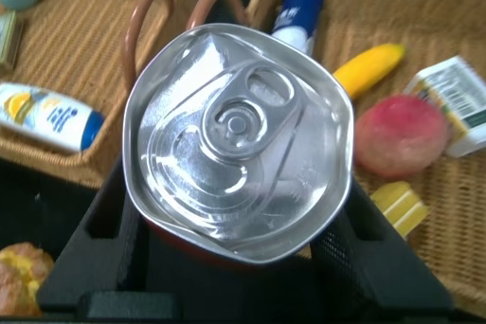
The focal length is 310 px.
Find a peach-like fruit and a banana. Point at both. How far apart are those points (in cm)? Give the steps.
Peach-like fruit: at (401, 135), depth ≈ 24.2 cm
Banana: at (369, 68), depth ≈ 30.8 cm
Gap across the image ≈ 7.3 cm
Depth gap = 30.8 − 24.2 = 6.6 cm
Distance = √(gap across the image² + depth gap²) = √(7.3² + 6.6²) = 9.8 cm
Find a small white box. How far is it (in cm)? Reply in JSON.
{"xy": [457, 102], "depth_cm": 26.5}
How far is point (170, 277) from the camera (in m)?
0.29
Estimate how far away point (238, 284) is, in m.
0.28
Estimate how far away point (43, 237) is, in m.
0.32
